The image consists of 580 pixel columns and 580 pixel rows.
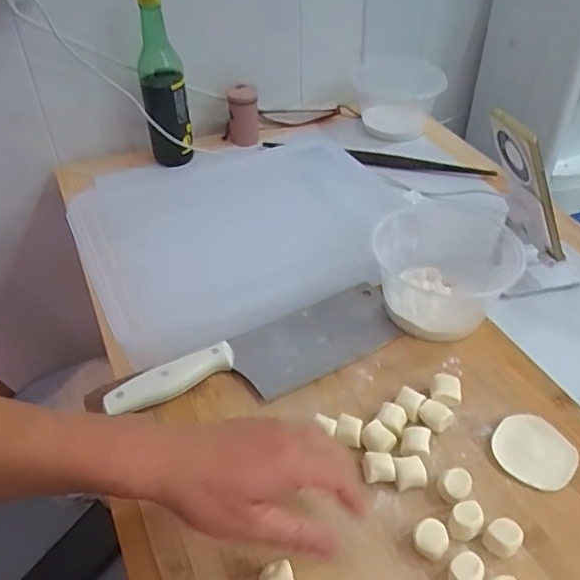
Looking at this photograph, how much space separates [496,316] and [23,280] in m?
0.696

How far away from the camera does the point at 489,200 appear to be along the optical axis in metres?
0.742

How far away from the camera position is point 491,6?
4.029 feet

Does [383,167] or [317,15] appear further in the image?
[317,15]

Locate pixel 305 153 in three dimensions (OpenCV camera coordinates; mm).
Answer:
(21, -186, 786)

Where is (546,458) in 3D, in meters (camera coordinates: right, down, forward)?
(0.203, 0.134, 0.460)

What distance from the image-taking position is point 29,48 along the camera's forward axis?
0.654 m

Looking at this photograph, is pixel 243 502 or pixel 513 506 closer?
pixel 243 502

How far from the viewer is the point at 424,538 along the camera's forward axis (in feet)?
1.349

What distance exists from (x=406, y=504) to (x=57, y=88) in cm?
61.3

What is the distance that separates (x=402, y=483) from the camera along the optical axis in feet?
1.467

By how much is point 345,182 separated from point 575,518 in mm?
521

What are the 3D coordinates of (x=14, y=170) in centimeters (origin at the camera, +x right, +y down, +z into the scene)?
(-37.3, -16.2, 78.8)

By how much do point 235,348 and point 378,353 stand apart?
5.33 inches

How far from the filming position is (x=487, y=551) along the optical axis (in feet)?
1.369

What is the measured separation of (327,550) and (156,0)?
0.614 metres

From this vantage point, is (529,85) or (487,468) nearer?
(487,468)

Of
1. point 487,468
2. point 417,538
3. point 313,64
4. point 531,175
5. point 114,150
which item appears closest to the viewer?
point 417,538

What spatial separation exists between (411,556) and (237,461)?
165 millimetres

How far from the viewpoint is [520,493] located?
0.450 metres

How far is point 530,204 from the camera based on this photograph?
1.919ft

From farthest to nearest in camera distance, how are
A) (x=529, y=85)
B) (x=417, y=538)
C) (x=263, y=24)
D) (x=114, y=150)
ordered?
(x=529, y=85)
(x=263, y=24)
(x=114, y=150)
(x=417, y=538)

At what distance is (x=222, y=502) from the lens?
34.0 centimetres
